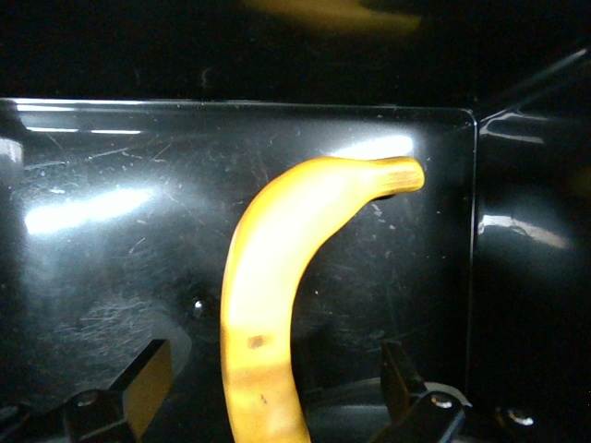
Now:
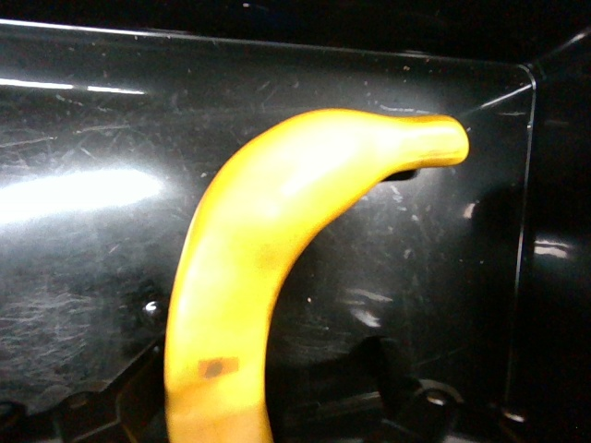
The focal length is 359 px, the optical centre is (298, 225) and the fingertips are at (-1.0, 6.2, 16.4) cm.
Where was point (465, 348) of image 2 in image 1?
[435, 322]
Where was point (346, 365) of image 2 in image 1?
[346, 339]
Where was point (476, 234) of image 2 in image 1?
[438, 237]
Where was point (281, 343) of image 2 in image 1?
[297, 325]
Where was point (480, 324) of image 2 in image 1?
[445, 303]
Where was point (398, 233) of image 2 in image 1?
[380, 239]
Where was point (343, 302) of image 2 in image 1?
[341, 293]
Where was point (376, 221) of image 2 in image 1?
[363, 231]
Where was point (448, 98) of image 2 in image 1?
[413, 136]
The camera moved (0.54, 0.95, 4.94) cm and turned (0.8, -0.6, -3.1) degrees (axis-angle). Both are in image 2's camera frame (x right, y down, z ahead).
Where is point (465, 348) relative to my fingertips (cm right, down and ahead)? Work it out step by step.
In image 1: (435, 322)
Lens distortion: small
With the camera's turn undone = (435, 322) rotated by (-0.8, 0.6, 3.1) degrees = (434, 335)
Shift in x = 434 - 465 = -31 px
Pixels from centre = 434 - 298 = 136 px
Depth = (focal length * move right - pixels from centre * move ahead) / shift = (359 * 0.54 - 136 * 4.94) / (-31) = (193.86 - 671.84) / (-31) = -477.98 / (-31) = 15.4 cm
Right of the camera = (x - centre x) * depth / focal length = (465 - 298) * 15.4 / 359 = 7.2 cm
Down from the camera = (y - centre y) * depth / focal length = (348 - 225) * 15.4 / 359 = 5.3 cm
Offset = (right, down, depth) - fingertips = (7.2, 5.3, 15.4) - (-1.0, 6.2, 16.4) = (8.2, -0.9, -1.0) cm
Would closing now pinch that exact spot? no
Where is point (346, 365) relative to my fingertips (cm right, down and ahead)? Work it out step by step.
In image 1: (346, 339)
Lens distortion: small
With the camera's turn undone = (346, 339) rotated by (-0.8, 0.6, 3.1) degrees = (344, 347)
Shift in y = 347 - 365 = -18 px
Pixels from centre = 347 - 225 = 122 px
Depth = (focal length * move down - pixels from centre * move ahead) / shift = (359 * 0.95 - 122 * 4.94) / (-18) = (341.05 - 602.68) / (-18) = -261.63 / (-18) = 14.5 cm
Right of the camera = (x - centre x) * depth / focal length = (346 - 298) * 14.5 / 359 = 1.9 cm
Down from the camera = (y - centre y) * depth / focal length = (365 - 225) * 14.5 / 359 = 5.7 cm
Offset = (right, down, depth) - fingertips = (1.9, 5.7, 14.5) - (-1.0, 6.2, 16.4) = (2.9, -0.5, -1.9) cm
Would closing now pinch that exact spot? maybe
